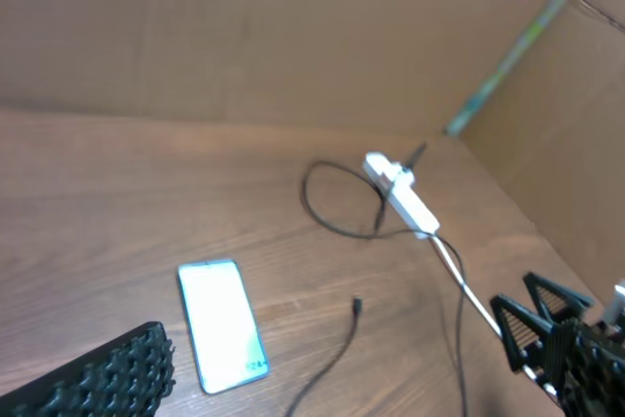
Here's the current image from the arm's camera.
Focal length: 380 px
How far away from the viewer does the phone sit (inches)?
about 17.3 inches
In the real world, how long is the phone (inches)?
about 6.2 inches
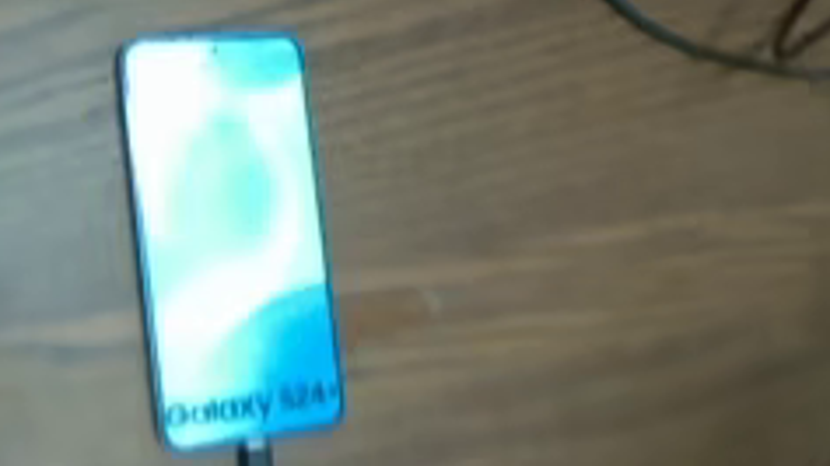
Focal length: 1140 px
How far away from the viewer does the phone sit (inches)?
about 17.4 inches
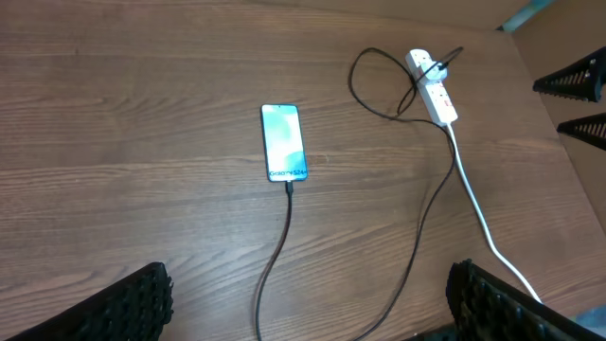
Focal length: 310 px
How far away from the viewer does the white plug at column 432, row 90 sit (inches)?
about 29.1 inches
